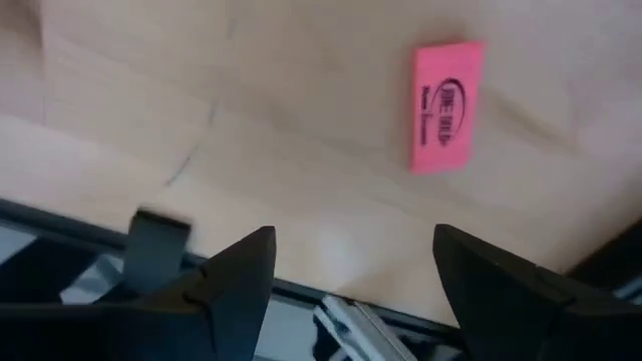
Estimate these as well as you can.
For the fingers to line up with the pink eraser, the hand should shift 0.03 m right.
I can touch the black frame rail with my fingertips by moving 0.12 m left, 0.03 m down and 0.04 m forward.
The fingertips would draw level with the pink eraser after a forward move of 0.02 m.
